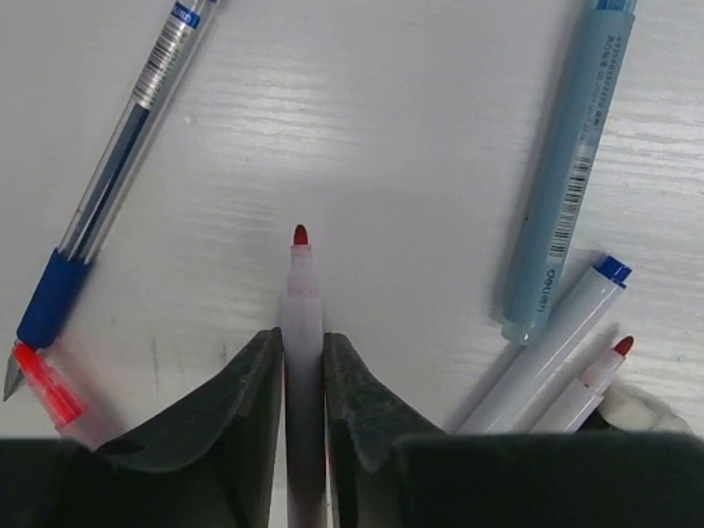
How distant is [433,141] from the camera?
138 millimetres

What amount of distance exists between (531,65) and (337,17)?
47 millimetres

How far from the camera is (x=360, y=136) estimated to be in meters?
0.138

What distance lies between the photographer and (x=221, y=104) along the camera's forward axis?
0.448 feet

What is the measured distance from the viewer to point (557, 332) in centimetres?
14.9

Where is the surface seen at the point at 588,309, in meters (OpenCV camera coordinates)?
(0.061, 0.012, 0.145)

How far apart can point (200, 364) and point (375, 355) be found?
51 millimetres

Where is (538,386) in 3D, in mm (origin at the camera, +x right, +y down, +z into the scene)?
(51, 34, 153)

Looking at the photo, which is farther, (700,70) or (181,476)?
(700,70)

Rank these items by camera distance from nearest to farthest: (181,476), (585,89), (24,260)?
(181,476)
(585,89)
(24,260)

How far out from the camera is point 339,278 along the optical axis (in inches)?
5.87

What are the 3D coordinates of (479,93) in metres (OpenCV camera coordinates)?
(0.030, -0.041, 0.135)

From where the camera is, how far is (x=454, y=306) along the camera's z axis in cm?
15.1

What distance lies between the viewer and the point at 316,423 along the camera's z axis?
0.134 m

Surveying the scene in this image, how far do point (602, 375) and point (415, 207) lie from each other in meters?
0.069

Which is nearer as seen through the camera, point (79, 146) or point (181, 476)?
point (181, 476)

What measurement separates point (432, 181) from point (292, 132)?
0.037 m

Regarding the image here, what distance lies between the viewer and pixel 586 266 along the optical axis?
5.76 inches

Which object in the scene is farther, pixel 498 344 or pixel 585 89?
pixel 498 344

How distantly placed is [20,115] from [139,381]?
80 mm

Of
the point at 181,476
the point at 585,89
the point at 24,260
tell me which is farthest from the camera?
the point at 24,260

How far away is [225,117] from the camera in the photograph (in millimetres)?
137

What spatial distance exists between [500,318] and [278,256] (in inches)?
2.46
